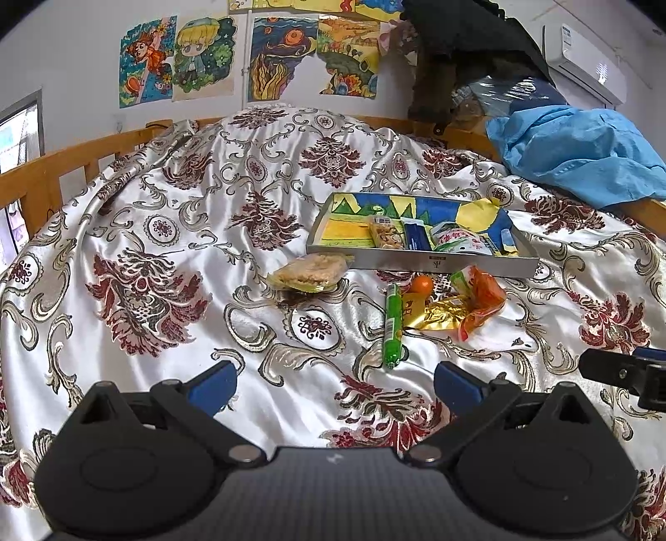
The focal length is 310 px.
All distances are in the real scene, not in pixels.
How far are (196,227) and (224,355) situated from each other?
30.8cm

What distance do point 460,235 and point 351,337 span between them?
0.251m

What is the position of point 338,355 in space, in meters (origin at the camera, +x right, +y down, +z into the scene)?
(0.002, 0.063, 0.286)

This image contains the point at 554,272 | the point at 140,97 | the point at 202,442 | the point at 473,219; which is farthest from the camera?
the point at 140,97

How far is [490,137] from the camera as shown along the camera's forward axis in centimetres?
75.8

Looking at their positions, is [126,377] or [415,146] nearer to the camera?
[126,377]

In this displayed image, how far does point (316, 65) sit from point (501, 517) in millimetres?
1327

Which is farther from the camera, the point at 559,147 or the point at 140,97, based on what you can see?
the point at 140,97

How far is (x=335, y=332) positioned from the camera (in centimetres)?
31.3

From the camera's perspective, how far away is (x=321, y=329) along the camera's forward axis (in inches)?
12.30

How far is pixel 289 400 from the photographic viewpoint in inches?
8.68

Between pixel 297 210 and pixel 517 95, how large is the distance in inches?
32.71

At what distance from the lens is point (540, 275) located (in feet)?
1.375

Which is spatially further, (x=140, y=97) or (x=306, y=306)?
(x=140, y=97)

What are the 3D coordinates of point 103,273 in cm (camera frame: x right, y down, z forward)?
(-24.6, -1.6, 25.8)

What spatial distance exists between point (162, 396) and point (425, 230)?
512mm

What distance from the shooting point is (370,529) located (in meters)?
0.040

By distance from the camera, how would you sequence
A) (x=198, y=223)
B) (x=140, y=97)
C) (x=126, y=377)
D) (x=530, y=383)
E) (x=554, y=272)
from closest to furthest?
(x=126, y=377), (x=530, y=383), (x=554, y=272), (x=198, y=223), (x=140, y=97)

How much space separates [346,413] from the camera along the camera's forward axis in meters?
0.215

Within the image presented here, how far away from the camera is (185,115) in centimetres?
97.5

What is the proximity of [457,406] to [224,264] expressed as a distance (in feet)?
1.109

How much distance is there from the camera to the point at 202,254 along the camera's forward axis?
371 millimetres

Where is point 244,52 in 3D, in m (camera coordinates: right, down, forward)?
(-0.355, -0.914, 0.893)
